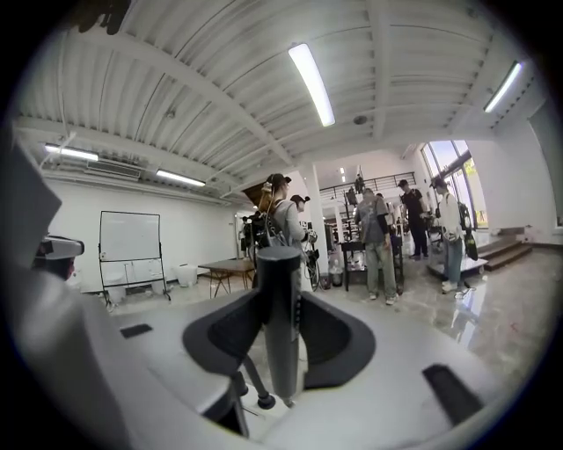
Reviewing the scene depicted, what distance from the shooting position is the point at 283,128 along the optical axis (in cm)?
206.9

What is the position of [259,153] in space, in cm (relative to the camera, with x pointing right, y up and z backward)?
(-47.0, 158.5, -274.0)

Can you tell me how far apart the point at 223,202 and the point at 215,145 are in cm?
252.5

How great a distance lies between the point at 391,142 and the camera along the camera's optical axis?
198.6 cm

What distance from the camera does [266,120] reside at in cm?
184.3

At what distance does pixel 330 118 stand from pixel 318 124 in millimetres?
593

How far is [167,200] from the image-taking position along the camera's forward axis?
3.13 m

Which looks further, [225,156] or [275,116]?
[225,156]

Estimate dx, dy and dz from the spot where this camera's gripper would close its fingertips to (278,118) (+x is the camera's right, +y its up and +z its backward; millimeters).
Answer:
(-34, 1774, -1708)

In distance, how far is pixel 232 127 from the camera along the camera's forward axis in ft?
6.20

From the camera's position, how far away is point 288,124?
1966 millimetres

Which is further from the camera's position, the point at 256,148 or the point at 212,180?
the point at 212,180

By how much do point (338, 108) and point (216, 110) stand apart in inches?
72.74

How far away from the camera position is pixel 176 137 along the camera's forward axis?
174.3 cm

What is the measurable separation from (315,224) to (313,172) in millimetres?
1139

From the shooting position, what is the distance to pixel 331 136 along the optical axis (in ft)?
7.57

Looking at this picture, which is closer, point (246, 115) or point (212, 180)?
point (246, 115)

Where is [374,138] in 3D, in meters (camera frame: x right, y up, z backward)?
(1.928, 1.774, -2.120)

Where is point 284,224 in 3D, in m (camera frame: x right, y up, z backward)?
(0.027, -0.003, -0.985)

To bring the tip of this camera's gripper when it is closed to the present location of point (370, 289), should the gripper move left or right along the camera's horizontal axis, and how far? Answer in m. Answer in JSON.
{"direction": "right", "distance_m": 1.348}

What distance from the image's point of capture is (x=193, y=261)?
3689 mm

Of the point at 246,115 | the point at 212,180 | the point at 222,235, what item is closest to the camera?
the point at 246,115

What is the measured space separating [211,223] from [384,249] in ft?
15.93

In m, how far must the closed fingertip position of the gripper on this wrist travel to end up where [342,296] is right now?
2.36

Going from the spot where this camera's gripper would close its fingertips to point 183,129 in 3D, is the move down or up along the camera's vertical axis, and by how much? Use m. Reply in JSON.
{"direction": "up", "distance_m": 1.635}

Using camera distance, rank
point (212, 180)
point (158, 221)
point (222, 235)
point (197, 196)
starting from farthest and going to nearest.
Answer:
point (222, 235) > point (197, 196) > point (212, 180) > point (158, 221)

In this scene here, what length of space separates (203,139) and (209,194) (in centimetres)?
257.7
